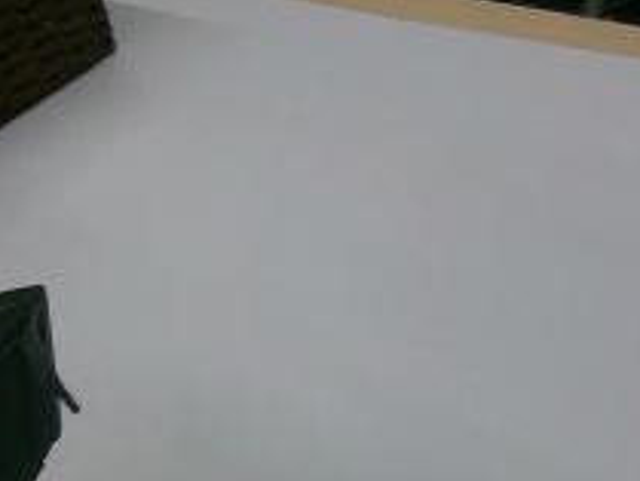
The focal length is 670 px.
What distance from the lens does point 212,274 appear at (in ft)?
0.983

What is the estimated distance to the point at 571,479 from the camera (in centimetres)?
21.9

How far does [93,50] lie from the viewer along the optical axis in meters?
0.443

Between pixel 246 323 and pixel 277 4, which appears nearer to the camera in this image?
pixel 246 323

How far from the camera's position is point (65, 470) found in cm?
23.1

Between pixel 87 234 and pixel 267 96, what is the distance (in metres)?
0.144

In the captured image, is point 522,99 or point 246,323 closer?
point 246,323

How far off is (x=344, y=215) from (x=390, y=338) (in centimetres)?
7.8

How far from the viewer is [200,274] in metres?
0.300

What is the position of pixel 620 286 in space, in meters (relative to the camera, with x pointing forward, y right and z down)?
(0.280, 0.127, 0.020)

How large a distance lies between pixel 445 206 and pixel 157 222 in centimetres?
14.1

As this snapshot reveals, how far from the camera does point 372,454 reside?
0.230m

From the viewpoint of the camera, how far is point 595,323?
0.876 feet

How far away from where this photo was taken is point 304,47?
45.1 centimetres

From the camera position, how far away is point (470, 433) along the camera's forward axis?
0.767ft

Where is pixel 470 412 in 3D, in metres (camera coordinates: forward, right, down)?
(0.240, 0.055, 0.063)

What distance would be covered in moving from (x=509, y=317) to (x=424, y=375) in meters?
0.047

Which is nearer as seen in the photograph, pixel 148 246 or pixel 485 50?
pixel 148 246

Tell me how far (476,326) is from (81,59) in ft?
1.031

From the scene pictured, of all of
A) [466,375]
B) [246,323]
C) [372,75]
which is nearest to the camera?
[466,375]

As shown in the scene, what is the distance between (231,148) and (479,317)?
6.77 inches

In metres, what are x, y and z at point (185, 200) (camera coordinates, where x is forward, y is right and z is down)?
(0.339, -0.068, -0.020)

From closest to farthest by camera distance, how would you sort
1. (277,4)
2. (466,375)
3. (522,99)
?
(466,375), (522,99), (277,4)
